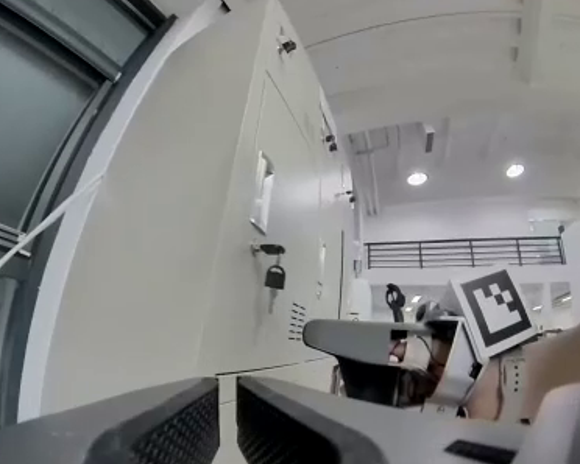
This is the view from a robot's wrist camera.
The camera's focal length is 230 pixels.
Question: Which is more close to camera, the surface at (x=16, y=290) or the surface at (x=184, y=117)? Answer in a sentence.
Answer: Comparing the surface at (x=16, y=290) and the surface at (x=184, y=117), the smaller distance from the camera belongs to the surface at (x=184, y=117).

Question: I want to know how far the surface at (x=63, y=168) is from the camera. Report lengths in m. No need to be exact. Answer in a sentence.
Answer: Relative to the camera, the surface at (x=63, y=168) sits at a depth of 0.54 meters.

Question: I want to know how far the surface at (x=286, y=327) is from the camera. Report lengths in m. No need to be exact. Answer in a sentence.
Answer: The picture puts the surface at (x=286, y=327) at a depth of 0.34 meters.

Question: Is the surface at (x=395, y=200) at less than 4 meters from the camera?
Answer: No.

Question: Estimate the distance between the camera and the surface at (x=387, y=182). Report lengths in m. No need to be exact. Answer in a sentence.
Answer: The distance between the lens and the surface at (x=387, y=182) is 6.38 meters.

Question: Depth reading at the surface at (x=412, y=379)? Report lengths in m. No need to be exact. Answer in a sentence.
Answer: From the lens, the surface at (x=412, y=379) is about 0.18 meters away.

